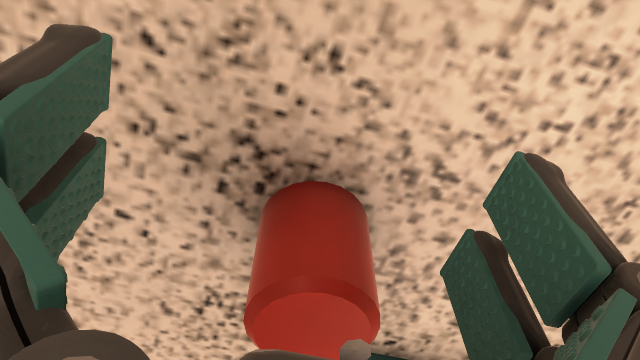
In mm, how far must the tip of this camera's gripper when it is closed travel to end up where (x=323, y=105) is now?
55

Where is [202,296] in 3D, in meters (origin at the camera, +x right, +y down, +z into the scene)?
(-0.061, 0.061, 0.244)

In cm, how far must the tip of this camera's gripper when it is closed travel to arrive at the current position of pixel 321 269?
4.0

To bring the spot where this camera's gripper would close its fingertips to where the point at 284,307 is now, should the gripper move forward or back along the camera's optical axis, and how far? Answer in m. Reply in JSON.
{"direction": "forward", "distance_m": 0.024}

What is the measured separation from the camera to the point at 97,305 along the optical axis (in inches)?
9.77

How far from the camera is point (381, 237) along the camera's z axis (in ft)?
0.73

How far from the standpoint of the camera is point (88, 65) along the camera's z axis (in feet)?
0.34

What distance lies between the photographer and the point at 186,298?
24.5cm

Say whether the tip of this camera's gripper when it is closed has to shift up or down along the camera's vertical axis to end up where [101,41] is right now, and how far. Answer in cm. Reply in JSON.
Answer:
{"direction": "up", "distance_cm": 3.1}

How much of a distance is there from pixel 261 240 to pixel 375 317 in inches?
2.12

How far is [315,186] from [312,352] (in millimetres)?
66

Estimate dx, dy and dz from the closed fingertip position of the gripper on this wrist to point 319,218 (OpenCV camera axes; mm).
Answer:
(5, 17, 46)

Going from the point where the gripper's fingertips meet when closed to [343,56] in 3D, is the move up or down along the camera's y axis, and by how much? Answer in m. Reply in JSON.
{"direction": "up", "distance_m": 0.044}

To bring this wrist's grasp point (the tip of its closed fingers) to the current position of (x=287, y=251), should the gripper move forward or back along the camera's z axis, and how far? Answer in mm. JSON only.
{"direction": "forward", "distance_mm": 33}

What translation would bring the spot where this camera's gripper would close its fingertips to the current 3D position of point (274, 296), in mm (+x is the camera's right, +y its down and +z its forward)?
(-11, 41, 22)

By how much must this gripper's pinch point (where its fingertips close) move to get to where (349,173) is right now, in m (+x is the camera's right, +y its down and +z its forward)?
(0.017, -0.001, 0.065)

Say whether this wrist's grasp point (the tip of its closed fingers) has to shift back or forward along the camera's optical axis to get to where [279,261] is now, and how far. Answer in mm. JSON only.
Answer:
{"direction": "forward", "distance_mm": 31}

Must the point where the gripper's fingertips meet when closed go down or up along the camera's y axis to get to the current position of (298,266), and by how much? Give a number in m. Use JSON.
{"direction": "down", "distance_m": 0.031}

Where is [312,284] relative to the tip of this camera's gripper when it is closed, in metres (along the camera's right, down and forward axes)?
(0.002, 0.036, 0.020)

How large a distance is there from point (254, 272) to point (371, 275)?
44 mm
